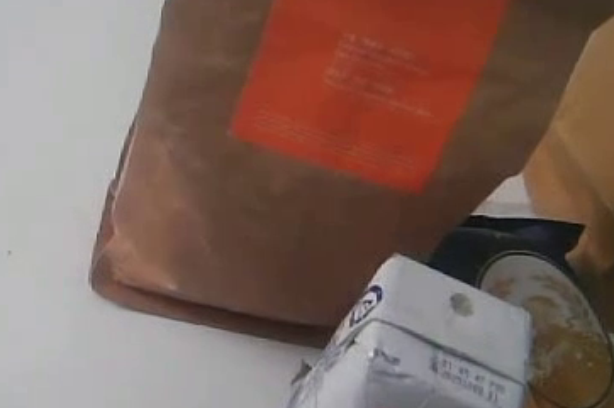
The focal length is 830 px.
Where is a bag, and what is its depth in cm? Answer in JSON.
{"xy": [365, 58], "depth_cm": 24.8}
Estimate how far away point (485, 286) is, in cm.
34.7
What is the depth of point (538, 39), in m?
0.24
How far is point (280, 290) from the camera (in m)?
0.31
